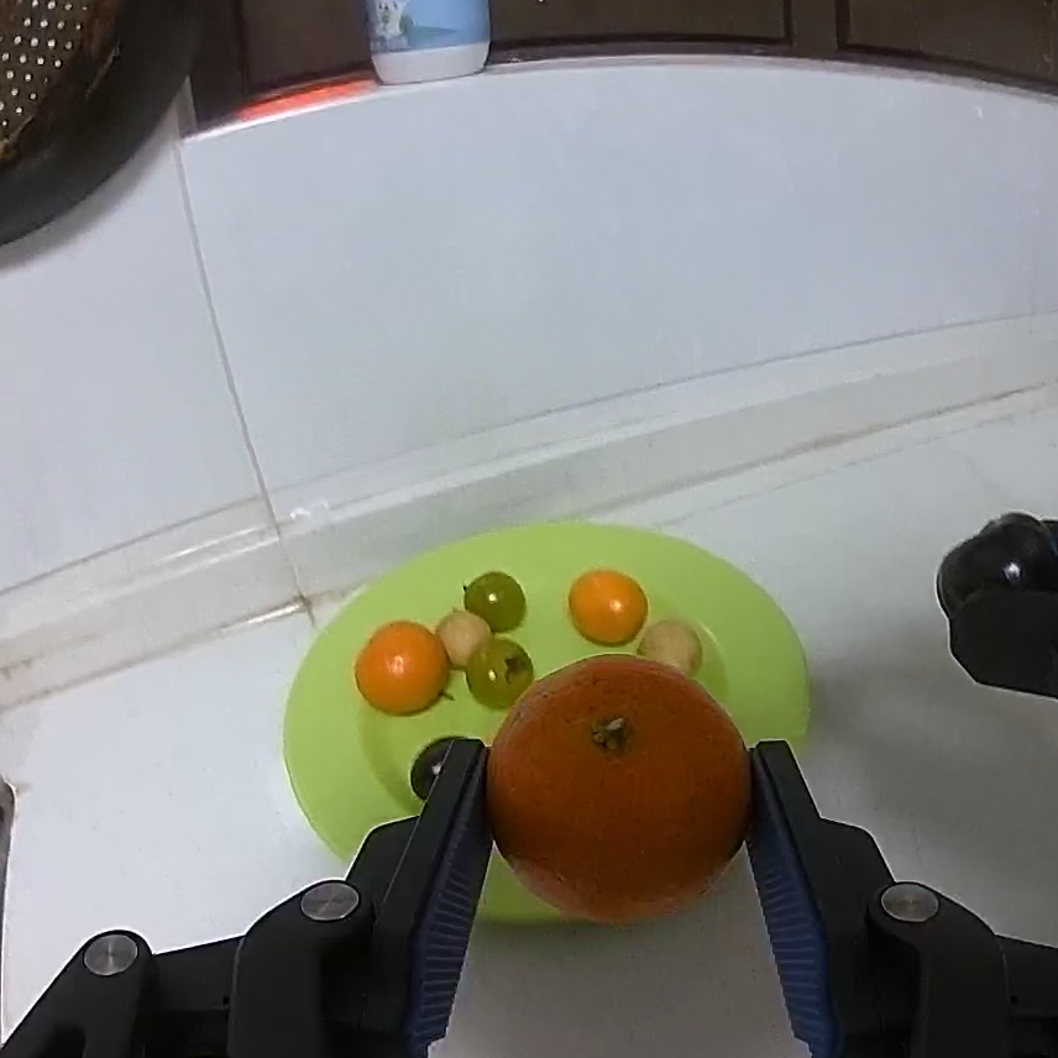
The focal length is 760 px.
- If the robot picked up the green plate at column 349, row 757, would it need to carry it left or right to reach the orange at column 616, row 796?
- right
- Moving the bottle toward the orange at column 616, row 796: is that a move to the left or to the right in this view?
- right
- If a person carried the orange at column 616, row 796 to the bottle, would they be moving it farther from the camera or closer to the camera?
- farther
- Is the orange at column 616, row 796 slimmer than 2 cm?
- no
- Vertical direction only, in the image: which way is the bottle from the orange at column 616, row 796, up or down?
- up
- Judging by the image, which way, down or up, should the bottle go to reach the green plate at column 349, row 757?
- down
